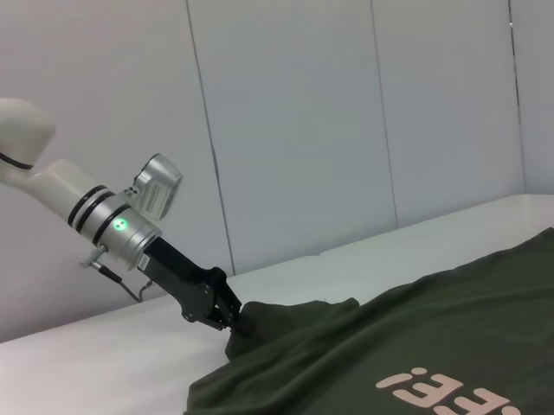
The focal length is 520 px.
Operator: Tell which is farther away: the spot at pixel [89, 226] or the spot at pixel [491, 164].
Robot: the spot at pixel [491, 164]
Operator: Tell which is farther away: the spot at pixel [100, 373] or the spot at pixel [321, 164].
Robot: the spot at pixel [321, 164]
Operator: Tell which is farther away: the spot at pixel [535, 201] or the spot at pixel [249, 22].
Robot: the spot at pixel [535, 201]
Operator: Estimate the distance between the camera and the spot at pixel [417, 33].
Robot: roughly 110.7 cm
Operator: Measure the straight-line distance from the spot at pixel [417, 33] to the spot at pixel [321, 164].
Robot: roughly 35.9 cm
